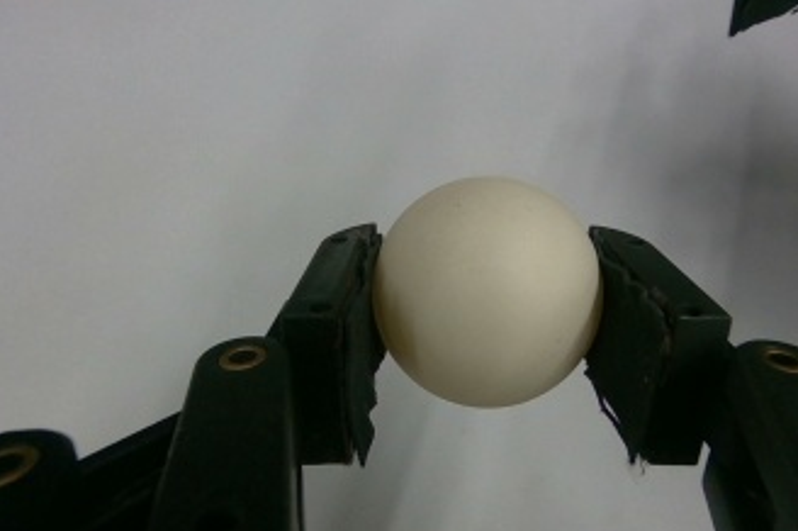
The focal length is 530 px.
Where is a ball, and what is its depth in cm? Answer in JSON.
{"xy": [487, 276], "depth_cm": 7.2}
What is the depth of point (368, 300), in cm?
8.7
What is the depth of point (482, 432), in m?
0.182
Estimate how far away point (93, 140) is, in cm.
22.9
